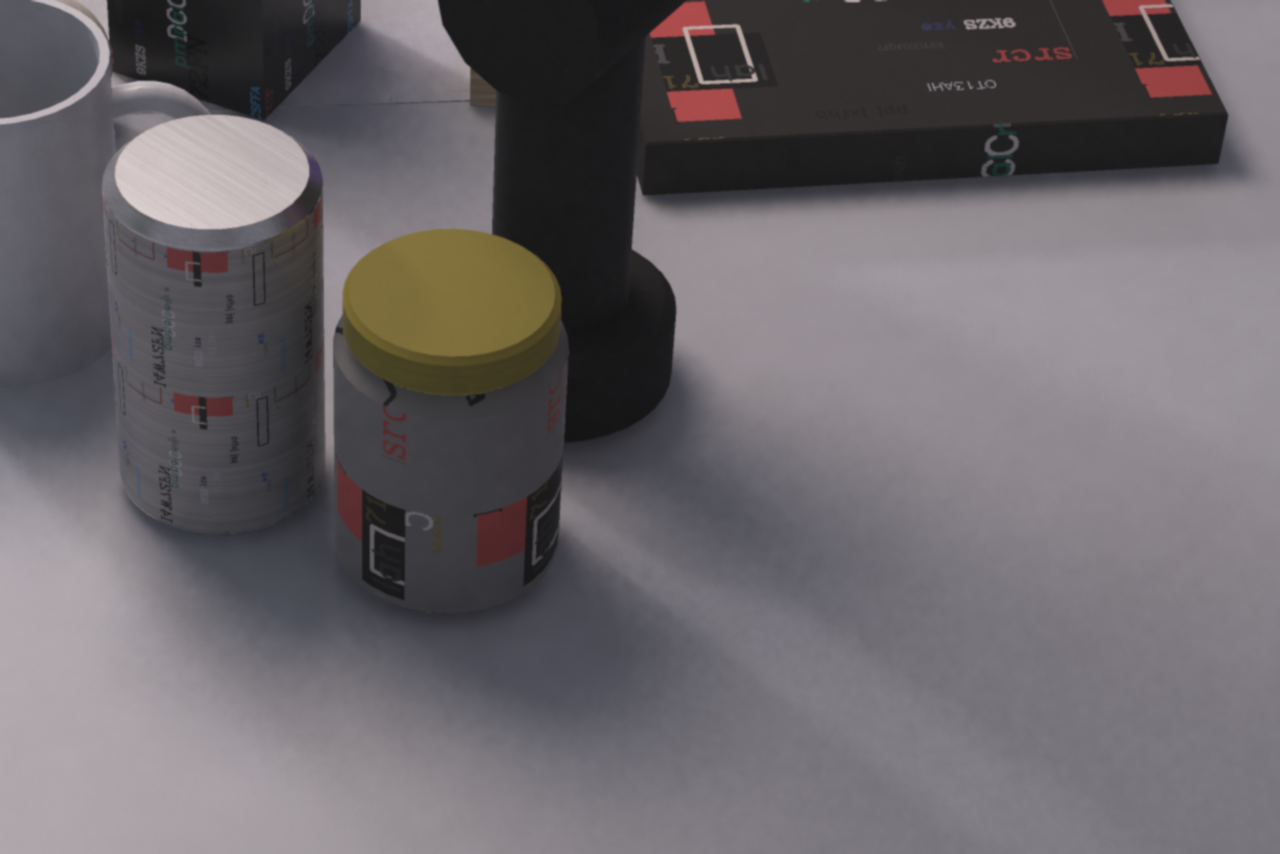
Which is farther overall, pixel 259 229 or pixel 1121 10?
pixel 1121 10

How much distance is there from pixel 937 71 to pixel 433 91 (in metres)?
0.188

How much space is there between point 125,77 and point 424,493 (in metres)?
0.318

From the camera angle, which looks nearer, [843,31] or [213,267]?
[213,267]

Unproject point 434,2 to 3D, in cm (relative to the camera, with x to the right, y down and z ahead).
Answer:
(-8.0, -16.5, 129.4)

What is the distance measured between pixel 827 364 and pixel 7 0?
0.300 m

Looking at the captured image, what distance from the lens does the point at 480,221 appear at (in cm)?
119.0

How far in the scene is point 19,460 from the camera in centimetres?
108.0

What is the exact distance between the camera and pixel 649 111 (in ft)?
3.954

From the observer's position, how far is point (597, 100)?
1029mm

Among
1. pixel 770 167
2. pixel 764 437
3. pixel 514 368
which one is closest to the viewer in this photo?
pixel 514 368

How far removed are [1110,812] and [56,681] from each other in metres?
0.318

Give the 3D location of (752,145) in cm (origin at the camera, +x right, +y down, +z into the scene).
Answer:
(4.0, -10.1, 119.8)

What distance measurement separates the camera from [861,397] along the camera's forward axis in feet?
3.698

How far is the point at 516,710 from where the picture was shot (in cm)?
100.6

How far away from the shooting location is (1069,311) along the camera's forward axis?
3.836ft

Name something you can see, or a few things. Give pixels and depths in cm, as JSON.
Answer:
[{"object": "jar", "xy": [449, 420], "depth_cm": 97.7}]

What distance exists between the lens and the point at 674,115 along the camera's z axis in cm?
120.4
